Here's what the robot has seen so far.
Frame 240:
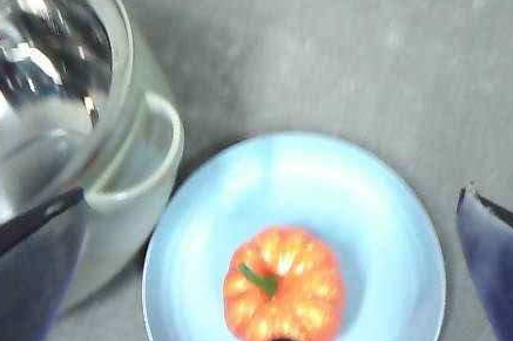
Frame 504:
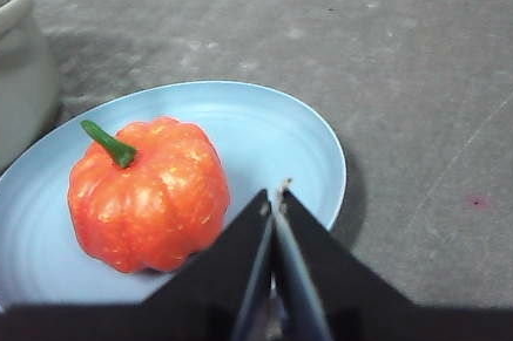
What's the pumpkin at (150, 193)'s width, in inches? 2.9
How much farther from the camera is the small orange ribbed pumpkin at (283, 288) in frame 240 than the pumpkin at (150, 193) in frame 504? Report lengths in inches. 2.9
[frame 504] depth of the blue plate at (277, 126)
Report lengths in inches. 13.7
